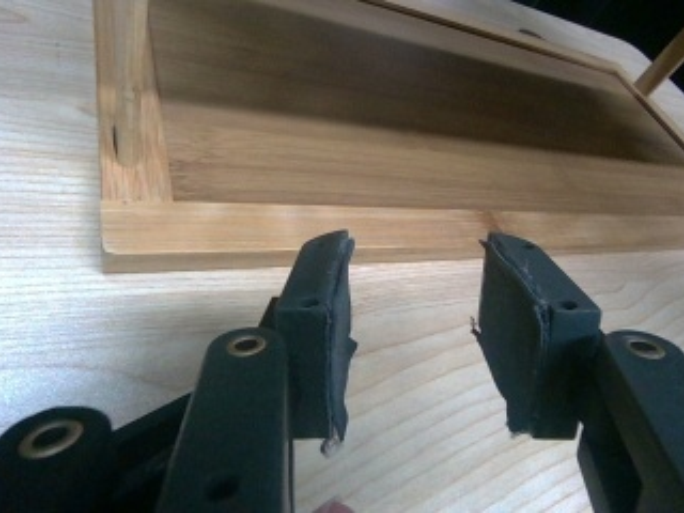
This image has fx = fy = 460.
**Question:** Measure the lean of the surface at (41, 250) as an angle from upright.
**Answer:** Approximately 90°.

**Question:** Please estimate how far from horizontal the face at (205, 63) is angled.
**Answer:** Approximately 0°.

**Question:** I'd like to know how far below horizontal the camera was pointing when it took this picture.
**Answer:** Approximately 47°.

